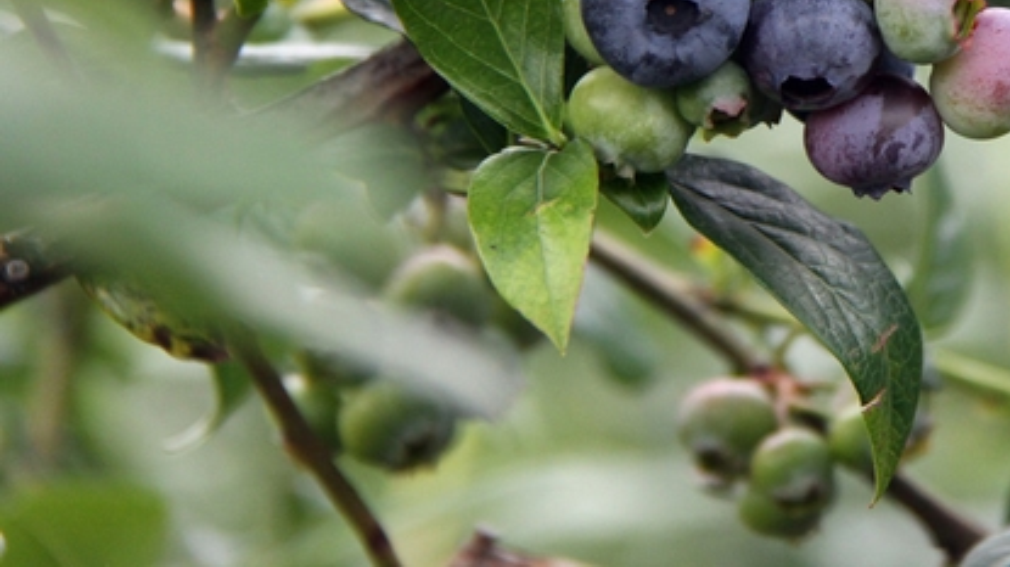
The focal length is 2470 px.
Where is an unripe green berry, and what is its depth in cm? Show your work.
Position in the image: (626, 122)
Endpoints: (570, 93), (685, 152)
Span in the image = sqrt((685 - 570)^2 + (152 - 93)^2) = 129 px
True span: about 1.2 cm
Distance from the camera = focal length * true span / span in the image = 2470 * 1.2 / 129 = 23.0 cm
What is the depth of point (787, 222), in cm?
24.8
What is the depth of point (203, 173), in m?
0.150
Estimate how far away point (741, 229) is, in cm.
24.4
